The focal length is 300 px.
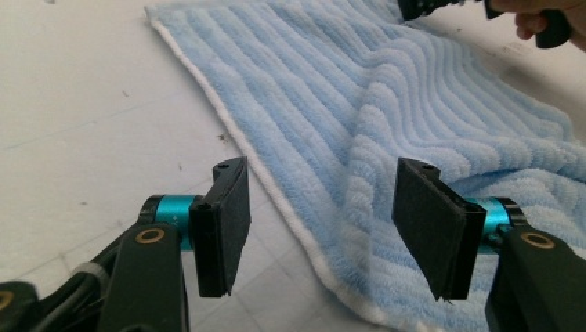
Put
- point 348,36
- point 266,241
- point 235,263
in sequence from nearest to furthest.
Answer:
1. point 235,263
2. point 266,241
3. point 348,36

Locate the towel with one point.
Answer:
(387, 104)

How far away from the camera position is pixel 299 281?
0.117 metres

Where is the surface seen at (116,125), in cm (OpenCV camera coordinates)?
(-8.5, -2.0, 14.3)

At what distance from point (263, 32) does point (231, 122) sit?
0.093m

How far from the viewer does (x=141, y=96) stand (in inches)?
6.23

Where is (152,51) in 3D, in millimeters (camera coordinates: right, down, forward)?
(-86, -70, 183)

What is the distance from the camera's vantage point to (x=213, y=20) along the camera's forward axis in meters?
0.208

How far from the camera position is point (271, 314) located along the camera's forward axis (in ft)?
0.351

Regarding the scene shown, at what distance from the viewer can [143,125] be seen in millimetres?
147

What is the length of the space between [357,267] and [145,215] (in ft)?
0.224

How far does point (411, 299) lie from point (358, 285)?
0.018 m

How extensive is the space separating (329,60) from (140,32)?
0.126m

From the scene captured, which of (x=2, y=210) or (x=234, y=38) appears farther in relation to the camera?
(x=234, y=38)

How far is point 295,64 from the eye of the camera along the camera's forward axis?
0.200m

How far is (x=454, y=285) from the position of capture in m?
0.071

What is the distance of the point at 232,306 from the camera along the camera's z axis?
0.347ft

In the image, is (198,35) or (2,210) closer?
(2,210)
